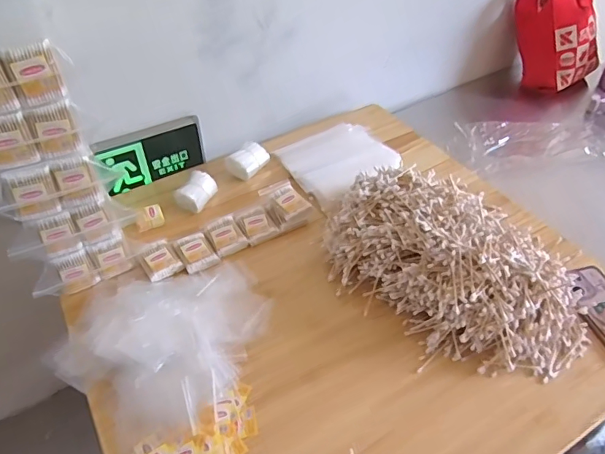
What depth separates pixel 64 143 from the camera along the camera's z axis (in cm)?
63.7

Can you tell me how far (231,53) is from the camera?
3.036 ft

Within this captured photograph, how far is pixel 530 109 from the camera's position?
53.83 inches

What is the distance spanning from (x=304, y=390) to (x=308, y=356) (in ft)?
0.159

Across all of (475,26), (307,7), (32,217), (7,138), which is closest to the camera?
(7,138)

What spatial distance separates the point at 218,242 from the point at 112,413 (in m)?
0.309

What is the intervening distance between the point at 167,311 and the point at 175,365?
0.269 ft

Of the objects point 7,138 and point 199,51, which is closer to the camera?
point 7,138

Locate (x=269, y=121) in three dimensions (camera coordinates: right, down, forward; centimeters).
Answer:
(-7.1, -22.6, 102.8)

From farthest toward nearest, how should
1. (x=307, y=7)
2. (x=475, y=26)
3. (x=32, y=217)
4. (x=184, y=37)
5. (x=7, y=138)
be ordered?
(x=475, y=26), (x=307, y=7), (x=184, y=37), (x=32, y=217), (x=7, y=138)

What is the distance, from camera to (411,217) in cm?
69.3

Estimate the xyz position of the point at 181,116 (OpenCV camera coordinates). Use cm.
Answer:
(-24.2, -21.9, 95.9)

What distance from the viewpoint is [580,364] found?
64.8 centimetres

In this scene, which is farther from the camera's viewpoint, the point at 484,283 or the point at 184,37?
the point at 184,37

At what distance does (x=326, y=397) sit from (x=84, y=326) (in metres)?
0.359

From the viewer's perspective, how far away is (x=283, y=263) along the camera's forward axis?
0.771 m

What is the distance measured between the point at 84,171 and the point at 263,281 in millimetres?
302

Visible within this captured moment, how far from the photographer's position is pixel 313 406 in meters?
0.622

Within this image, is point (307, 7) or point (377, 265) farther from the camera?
point (307, 7)

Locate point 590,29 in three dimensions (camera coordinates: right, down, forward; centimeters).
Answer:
(72.4, -49.6, 121.5)

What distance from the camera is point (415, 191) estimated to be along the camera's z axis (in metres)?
0.734

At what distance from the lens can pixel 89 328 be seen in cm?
68.4

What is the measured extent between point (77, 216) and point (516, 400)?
2.132 ft
